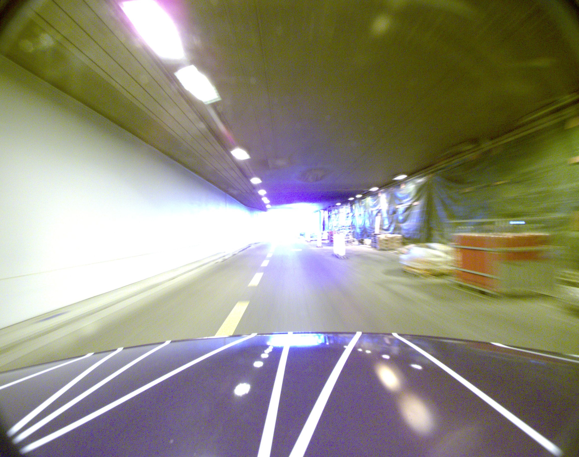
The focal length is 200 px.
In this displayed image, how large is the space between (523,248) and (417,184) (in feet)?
26.7

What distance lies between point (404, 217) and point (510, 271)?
9027 mm

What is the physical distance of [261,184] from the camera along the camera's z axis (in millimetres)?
12196

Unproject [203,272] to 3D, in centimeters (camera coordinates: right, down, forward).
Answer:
(-355, 171, 830)

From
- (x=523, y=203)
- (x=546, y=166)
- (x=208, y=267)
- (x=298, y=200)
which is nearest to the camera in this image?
(x=546, y=166)

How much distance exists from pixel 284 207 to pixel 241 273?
19.0 m

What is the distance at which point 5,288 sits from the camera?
3220 mm

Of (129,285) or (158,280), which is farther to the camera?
(158,280)

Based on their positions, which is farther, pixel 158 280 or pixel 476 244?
pixel 158 280

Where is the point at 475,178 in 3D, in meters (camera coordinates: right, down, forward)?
(7.16, -2.04, 7.89)

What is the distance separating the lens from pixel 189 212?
9296mm

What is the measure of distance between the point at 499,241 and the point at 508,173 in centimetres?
480

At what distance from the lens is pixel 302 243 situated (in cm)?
2127

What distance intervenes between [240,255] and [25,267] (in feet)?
32.9

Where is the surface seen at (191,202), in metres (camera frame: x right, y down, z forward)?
(-4.66, -1.32, 9.60)

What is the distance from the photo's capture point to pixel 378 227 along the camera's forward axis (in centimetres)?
1576

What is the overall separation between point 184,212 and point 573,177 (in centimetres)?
1237

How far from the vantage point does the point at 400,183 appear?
12803 millimetres

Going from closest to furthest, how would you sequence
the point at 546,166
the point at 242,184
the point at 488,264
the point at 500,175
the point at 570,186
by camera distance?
the point at 488,264, the point at 570,186, the point at 546,166, the point at 500,175, the point at 242,184

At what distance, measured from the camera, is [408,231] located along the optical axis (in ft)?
39.3

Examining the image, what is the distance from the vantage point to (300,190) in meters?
14.8

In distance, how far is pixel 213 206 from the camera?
12.6 meters

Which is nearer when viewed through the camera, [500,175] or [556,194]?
[556,194]
